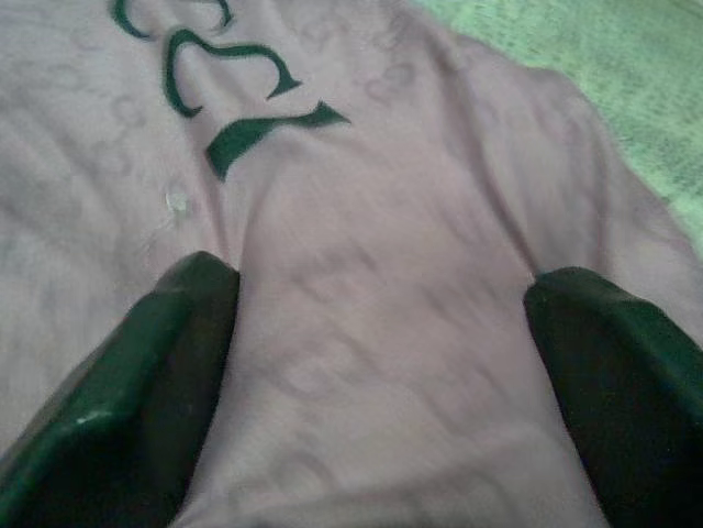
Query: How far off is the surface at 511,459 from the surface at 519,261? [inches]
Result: 1.8
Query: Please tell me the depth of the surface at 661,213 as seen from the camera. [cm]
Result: 11.7
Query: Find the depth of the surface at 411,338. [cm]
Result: 9.1
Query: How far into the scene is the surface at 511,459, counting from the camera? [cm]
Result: 7.8
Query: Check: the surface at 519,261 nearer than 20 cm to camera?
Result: yes
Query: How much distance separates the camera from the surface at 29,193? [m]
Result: 0.098
